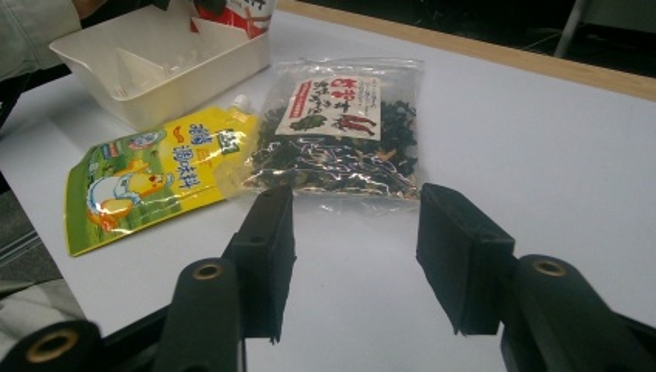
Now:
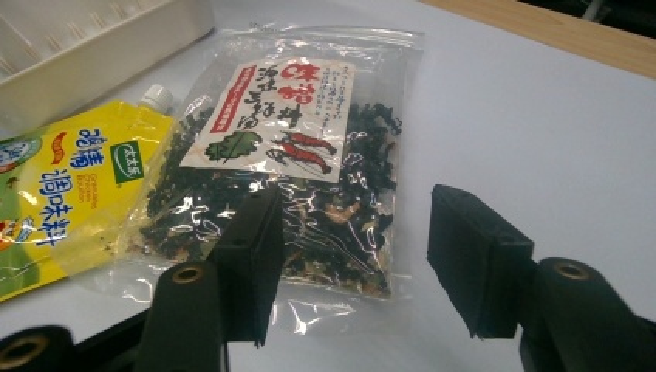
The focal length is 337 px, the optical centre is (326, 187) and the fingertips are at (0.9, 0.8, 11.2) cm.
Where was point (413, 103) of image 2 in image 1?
[421, 101]
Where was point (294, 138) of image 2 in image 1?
[348, 118]
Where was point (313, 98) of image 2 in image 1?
[355, 97]
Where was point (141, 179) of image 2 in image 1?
[238, 151]
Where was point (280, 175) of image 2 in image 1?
[342, 136]
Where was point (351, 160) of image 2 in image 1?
[386, 129]
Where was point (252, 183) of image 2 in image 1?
[326, 141]
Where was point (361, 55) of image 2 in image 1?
[383, 73]
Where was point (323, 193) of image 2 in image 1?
[371, 145]
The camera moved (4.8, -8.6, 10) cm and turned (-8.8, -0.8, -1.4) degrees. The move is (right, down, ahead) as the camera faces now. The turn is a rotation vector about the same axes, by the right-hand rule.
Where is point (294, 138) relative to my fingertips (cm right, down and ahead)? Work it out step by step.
Match in image 1: (348, 118)
Lens distortion: small
Corrected for the turn = (348, 118) rotated by (8.8, 0.8, 1.4) degrees = (356, 62)
Disparity in y = 62 - 138 = -76 px
Pixels from centre = 62 - 187 = -125 px
Depth = (focal length * move down - pixels from centre * move ahead) / disparity = (337 * (-8.6) - (-125) * 10) / (-76) = (-2898.2 - (-1250)) / (-76) = -1648.2 / (-76) = 21.7 cm
Right of the camera = (x - centre x) * depth / focal length = (294 - 326) * 21.7 / 337 = -2.1 cm
Down from the camera = (y - centre y) * depth / focal length = (138 - 187) * 21.7 / 337 = -3.2 cm
From the fingertips = (right, down, depth) - fingertips = (-2.1, -3.2, 21.7) - (0.9, 0.8, 11.2) = (-3.0, -4.0, 10.5) cm
Between the fingers? no
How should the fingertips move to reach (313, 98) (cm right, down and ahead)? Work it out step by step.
Match in image 1: (355, 97)
Lens distortion: small
Corrected for the turn = (355, 97) rotated by (8.8, 0.8, 1.4) degrees = (364, 39)
Disparity in y = 39 - 98 = -59 px
Pixels from centre = 39 - 187 = -148 px
Depth = (focal length * move down - pixels from centre * move ahead) / disparity = (337 * (-8.6) - (-148) * 10) / (-59) = (-2898.2 - (-1480)) / (-59) = -1418.2 / (-59) = 24.0 cm
Right of the camera = (x - centre x) * depth / focal length = (313 - 326) * 24.0 / 337 = -0.9 cm
Down from the camera = (y - centre y) * depth / focal length = (98 - 187) * 24.0 / 337 = -6.3 cm
From the fingertips = (right, down, depth) - fingertips = (-0.9, -6.3, 24.0) - (0.9, 0.8, 11.2) = (-1.8, -7.1, 12.8) cm
Between the fingers? no
